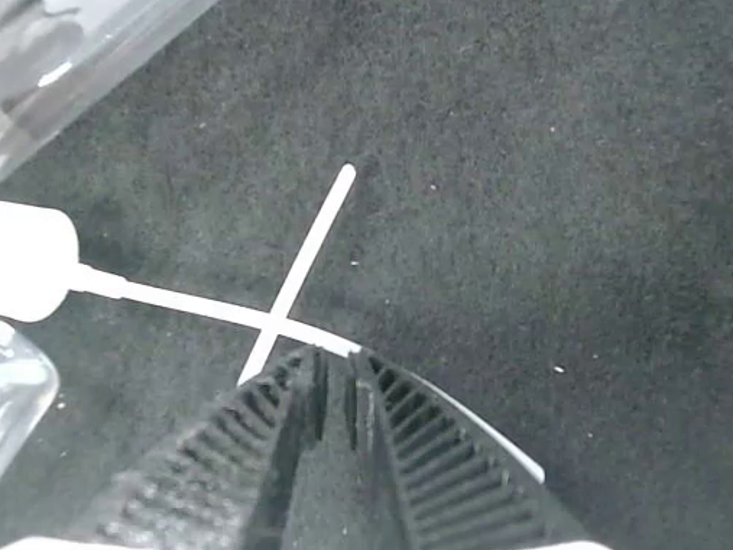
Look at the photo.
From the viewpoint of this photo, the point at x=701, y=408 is fourteen centimetres away.
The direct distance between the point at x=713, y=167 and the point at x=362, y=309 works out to eight centimetres.
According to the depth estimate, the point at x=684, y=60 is fourteen centimetres from the camera.
